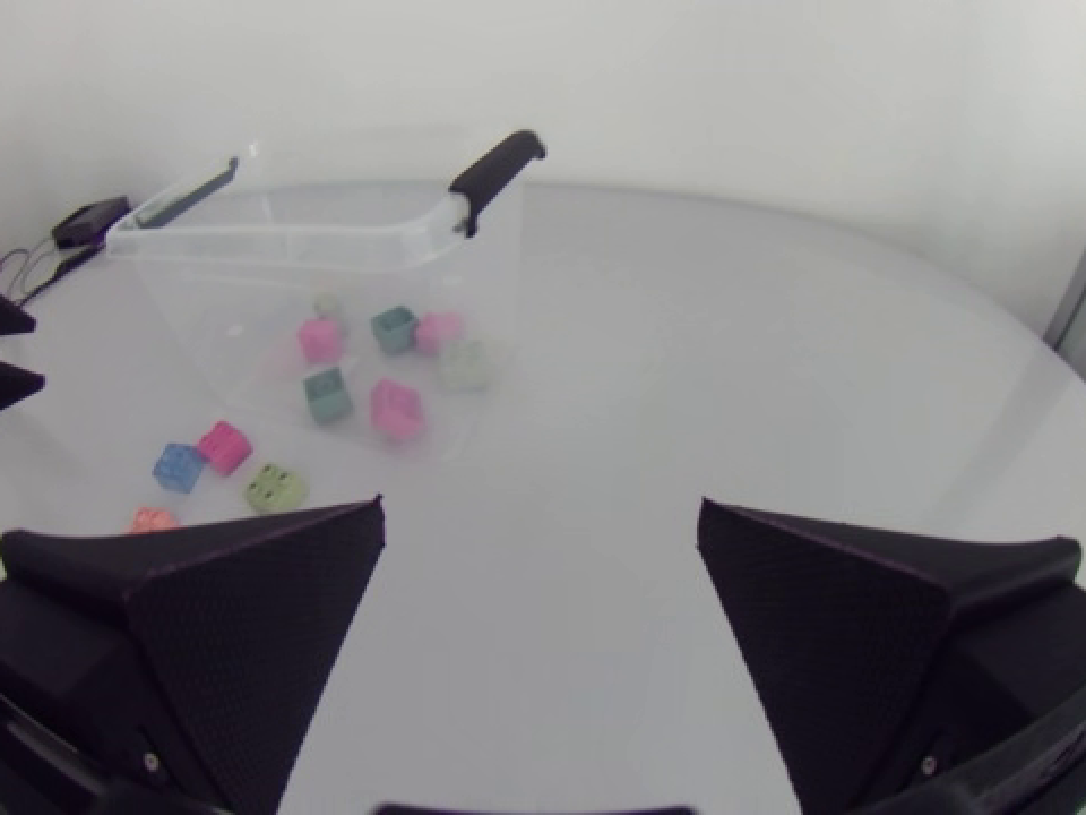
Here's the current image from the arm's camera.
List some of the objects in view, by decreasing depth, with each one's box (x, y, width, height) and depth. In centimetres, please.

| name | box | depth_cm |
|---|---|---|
| pink cube | [197, 421, 56, 54] | 31.9 |
| teal cube | [303, 367, 50, 56] | 31.3 |
| pink cube | [371, 378, 54, 63] | 30.7 |
| blue cube | [154, 444, 52, 50] | 30.7 |
| teal cube | [244, 464, 64, 50] | 29.4 |
| pink cube | [296, 319, 48, 45] | 26.8 |
| pink cube | [129, 507, 50, 27] | 26.6 |
| pink cube | [414, 312, 50, 43] | 25.3 |
| teal cube | [371, 306, 48, 49] | 24.8 |
| clear plastic container | [106, 131, 439, 326] | 23.1 |

